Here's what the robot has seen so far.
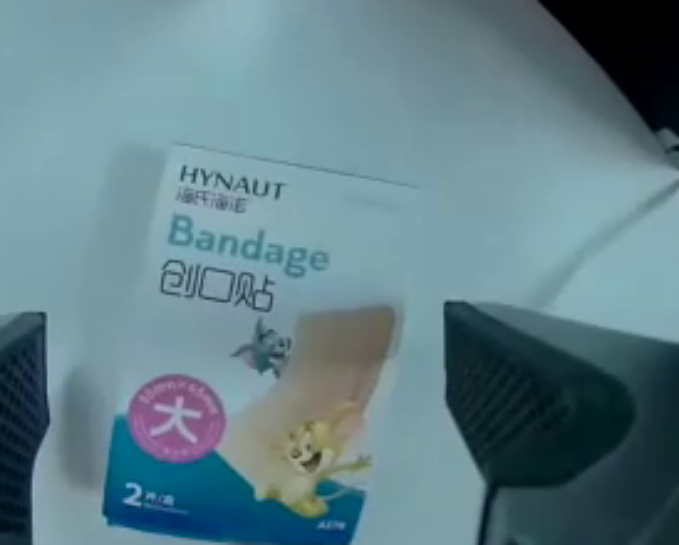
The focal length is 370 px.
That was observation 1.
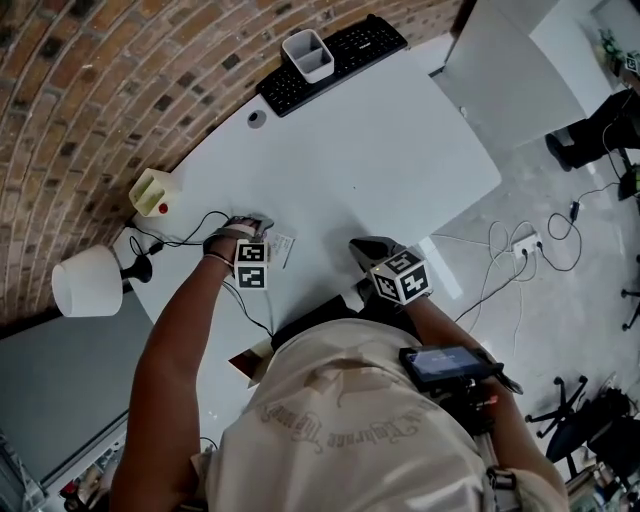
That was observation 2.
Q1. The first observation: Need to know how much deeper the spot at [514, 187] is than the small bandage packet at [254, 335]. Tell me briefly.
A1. About 1.9 in.

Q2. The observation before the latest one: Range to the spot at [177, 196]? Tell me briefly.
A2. Maybe 4.3 in.

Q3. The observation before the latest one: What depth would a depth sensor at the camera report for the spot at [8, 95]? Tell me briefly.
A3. Depth: 4.0 in.

